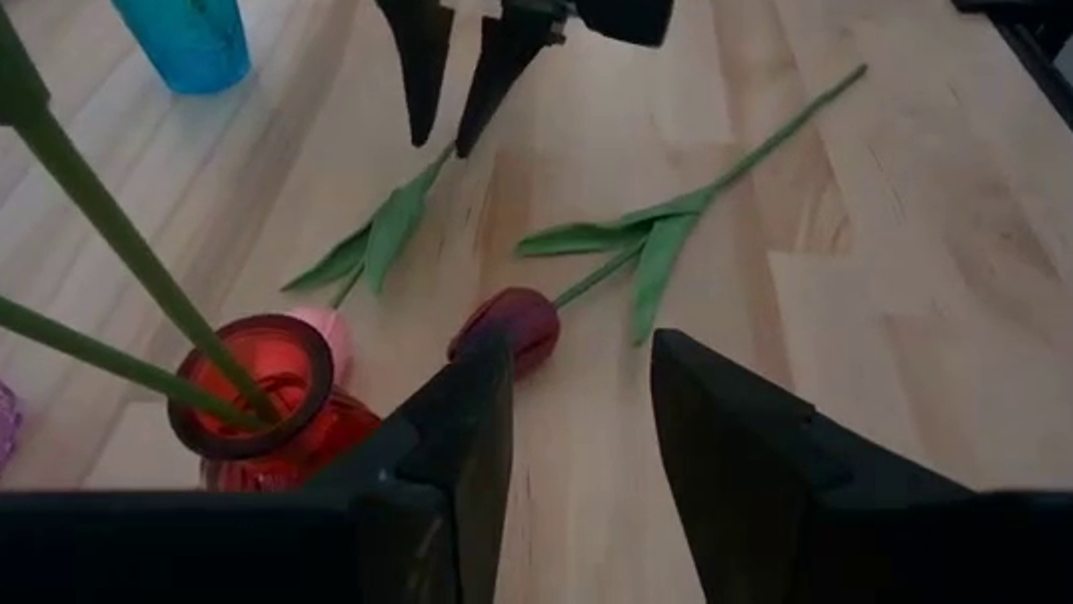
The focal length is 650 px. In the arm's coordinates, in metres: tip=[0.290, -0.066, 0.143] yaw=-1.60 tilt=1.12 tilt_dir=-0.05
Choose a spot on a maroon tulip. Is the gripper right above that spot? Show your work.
Maroon tulip: pixel (516, 313)
Going straight down, the gripper lands: below the picture
Error right in the picture ~ -0.010 m
Error up in the picture ~ 0.105 m
Picture right, in the arm's axes = (cos(yaw), sin(yaw)) = (cos(-1.60), sin(-1.60)) = (-0.029, -1.000)
Picture up, in the arm's axes = (-sin(yaw), cos(yaw)) = (1.000, -0.029)
Move = error right * picture right + error up * picture up = -0.010 * (-0.029, -1.000) + 0.105 * (1.000, -0.029) = (0.105, 0.007) m
Target = tip + move = (0.290, -0.066) + (0.105, 0.007) = (0.395, -0.059) m
Length of the move = sqrt(0.105**2 + 0.007**2) = 0.105 m
Lined up (within 0.02 m)? 0.105 >= 0.02, so no
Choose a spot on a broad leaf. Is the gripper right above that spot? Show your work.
Broad leaf: pixel (672, 227)
Going straight down, the gripper lands: below the picture
Error right in the picture ~ 0.067 m
Error up in the picture ~ 0.172 m
Picture right, in the arm's axes = (cos(yaw), sin(yaw)) = (cos(-1.60), sin(-1.60)) = (-0.029, -1.000)
Picture up, in the arm's axes = (-sin(yaw), cos(yaw)) = (1.000, -0.029)
Move = error right * picture right + error up * picture up = 0.067 * (-0.029, -1.000) + 0.172 * (1.000, -0.029) = (0.170, -0.072) m
Target = tip + move = (0.290, -0.066) + (0.170, -0.072) = (0.460, -0.138) m
Length of the move = sqrt(0.170**2 + (-0.072)**2) = 0.185 m
Lined up (within 0.02 m)? 0.185 >= 0.02, so no
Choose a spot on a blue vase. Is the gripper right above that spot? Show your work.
Blue vase: pixel (184, 21)
Going straight down, the gripper lands: below the picture
Error right in the picture ~ -0.206 m
Error up in the picture ~ 0.292 m
Picture right, in the arm's axes = (cos(yaw), sin(yaw)) = (cos(-1.60), sin(-1.60)) = (-0.029, -1.000)
Picture up, in the arm's axes = (-sin(yaw), cos(yaw)) = (1.000, -0.029)
Move = error right * picture right + error up * picture up = -0.206 * (-0.029, -1.000) + 0.292 * (1.000, -0.029) = (0.298, 0.198) m
Target = tip + move = (0.290, -0.066) + (0.298, 0.198) = (0.588, 0.132) m
Length of the move = sqrt(0.298**2 + 0.198**2) = 0.358 m
Lined up (within 0.02 m)? 0.358 >= 0.02, so no
